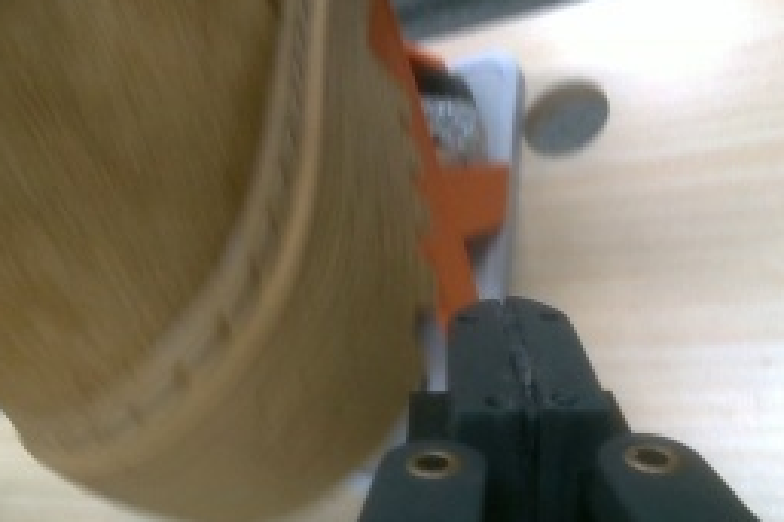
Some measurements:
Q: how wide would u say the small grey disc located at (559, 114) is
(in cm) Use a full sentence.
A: Edge to edge, the small grey disc located at (559, 114) spans 4.9 cm.
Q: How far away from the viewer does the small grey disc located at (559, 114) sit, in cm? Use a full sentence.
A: From where the picture was taken, the small grey disc located at (559, 114) is about 36.3 cm away.
